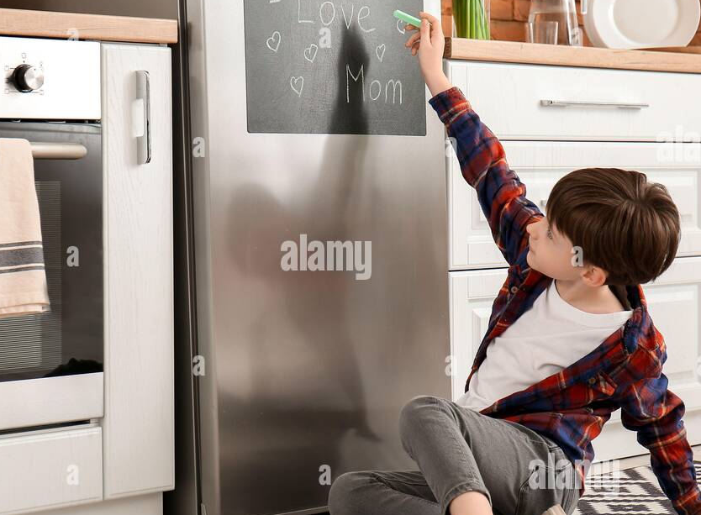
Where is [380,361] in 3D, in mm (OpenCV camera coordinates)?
(53, 186, 2423)

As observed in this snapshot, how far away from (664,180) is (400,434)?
1.15m

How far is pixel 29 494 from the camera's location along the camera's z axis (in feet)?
6.71

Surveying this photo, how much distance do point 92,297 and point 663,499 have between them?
3.59 ft

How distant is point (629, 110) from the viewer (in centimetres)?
290

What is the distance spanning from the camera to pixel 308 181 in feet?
7.62

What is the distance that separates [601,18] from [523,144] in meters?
0.92

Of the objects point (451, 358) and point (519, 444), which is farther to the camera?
point (451, 358)

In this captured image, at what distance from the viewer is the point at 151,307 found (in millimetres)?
2185

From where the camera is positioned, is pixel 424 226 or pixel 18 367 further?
pixel 424 226

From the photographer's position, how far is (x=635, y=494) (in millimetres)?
2514

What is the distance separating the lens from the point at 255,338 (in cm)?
226

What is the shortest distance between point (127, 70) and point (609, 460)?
1365 millimetres

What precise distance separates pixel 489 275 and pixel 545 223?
523 mm

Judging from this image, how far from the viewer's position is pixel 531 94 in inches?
106

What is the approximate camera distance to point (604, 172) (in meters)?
2.10

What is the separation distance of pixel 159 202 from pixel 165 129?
0.39 feet

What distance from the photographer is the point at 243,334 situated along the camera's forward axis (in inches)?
88.2

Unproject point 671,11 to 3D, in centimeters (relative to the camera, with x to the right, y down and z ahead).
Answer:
(81, -63, 348)

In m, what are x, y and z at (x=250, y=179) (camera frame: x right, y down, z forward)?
(-0.17, -0.13, 2.25)
